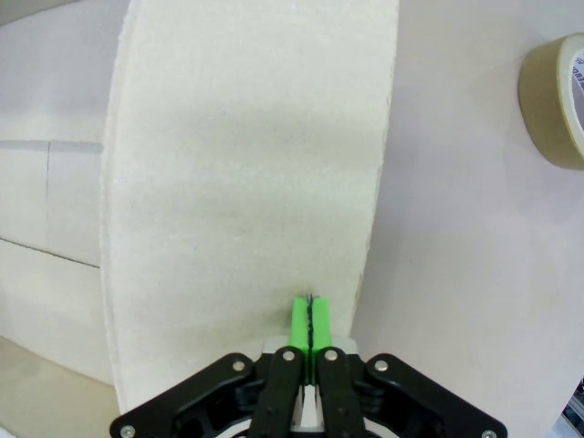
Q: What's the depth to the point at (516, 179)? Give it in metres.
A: 0.211
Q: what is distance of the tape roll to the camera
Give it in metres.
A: 0.156
